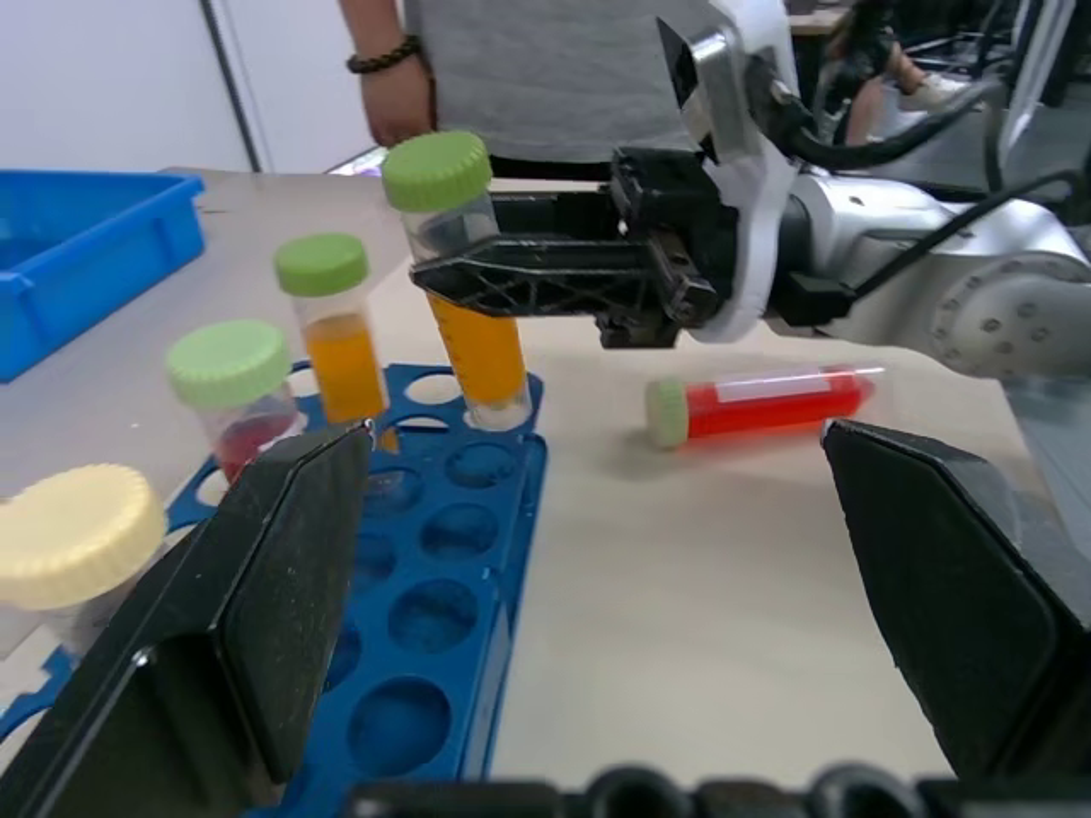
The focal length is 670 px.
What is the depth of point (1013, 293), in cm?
23.2
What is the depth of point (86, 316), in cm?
45.9
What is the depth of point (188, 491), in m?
0.256
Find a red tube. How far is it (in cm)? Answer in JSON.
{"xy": [767, 404], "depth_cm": 31.6}
